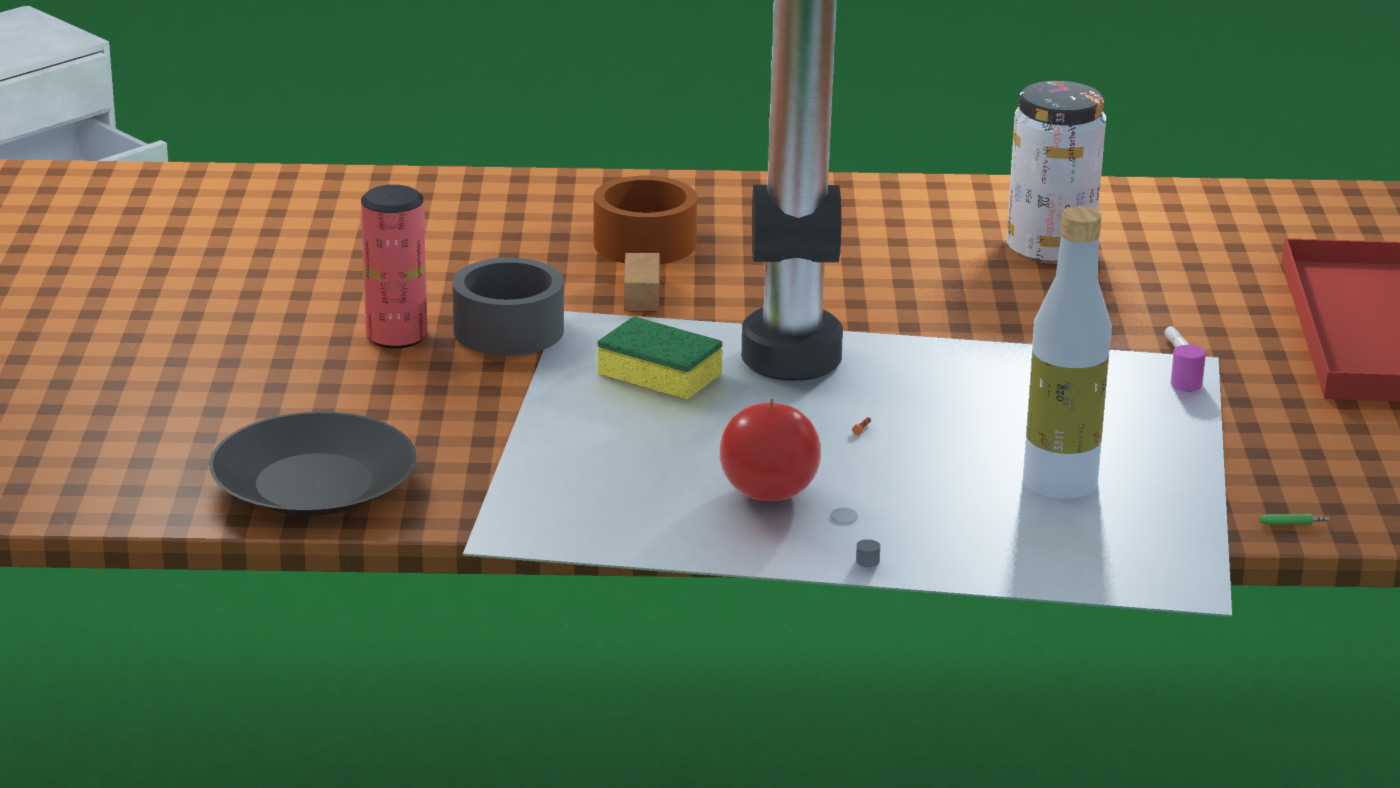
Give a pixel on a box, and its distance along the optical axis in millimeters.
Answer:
(641, 282), 2643 millimeters

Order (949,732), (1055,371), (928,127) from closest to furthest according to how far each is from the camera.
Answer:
1. (1055,371)
2. (949,732)
3. (928,127)

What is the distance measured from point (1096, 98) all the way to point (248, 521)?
0.891 meters

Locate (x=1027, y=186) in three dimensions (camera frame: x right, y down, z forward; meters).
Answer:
(0.298, -0.189, 2.730)

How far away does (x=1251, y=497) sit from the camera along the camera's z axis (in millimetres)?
2373

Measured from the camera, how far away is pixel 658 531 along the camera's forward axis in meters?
2.307

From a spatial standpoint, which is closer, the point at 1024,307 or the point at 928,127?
the point at 1024,307

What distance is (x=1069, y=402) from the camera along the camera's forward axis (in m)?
2.324

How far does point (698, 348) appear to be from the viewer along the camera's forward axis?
2516 mm

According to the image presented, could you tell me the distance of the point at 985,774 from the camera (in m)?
3.165

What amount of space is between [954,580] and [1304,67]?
297.6cm

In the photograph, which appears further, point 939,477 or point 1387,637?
point 1387,637

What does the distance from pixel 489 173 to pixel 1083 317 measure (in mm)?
817

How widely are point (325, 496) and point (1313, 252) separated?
3.200ft

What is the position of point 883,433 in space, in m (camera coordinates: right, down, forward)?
(0.150, 0.032, 2.455)

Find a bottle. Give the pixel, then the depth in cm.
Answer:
(1069, 368), 231.1 cm

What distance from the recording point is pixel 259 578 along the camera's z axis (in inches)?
137.70

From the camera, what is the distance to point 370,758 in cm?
317.3

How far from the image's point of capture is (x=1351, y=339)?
2.622 meters
